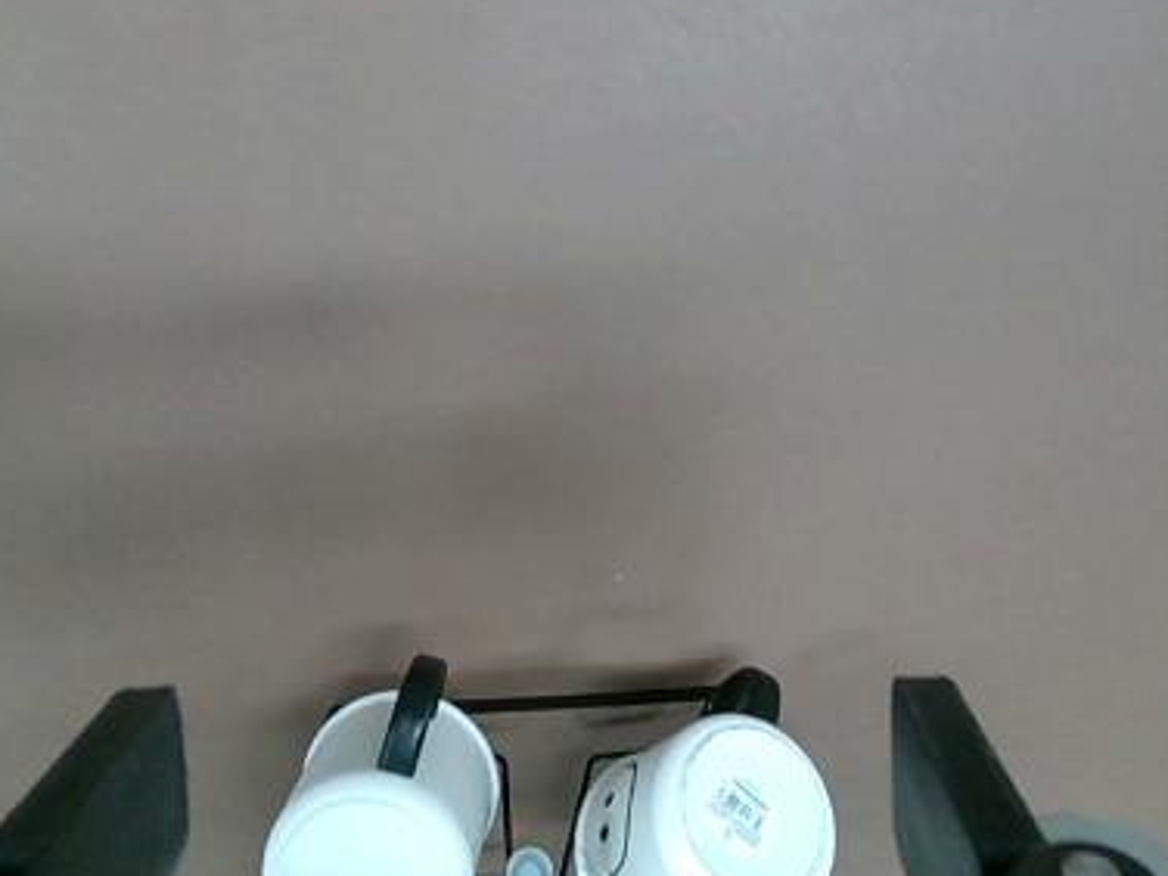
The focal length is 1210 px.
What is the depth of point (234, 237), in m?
0.601
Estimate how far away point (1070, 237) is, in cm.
61.0
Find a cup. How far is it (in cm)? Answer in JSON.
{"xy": [386, 818], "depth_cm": 48.7}
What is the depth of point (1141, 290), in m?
0.614
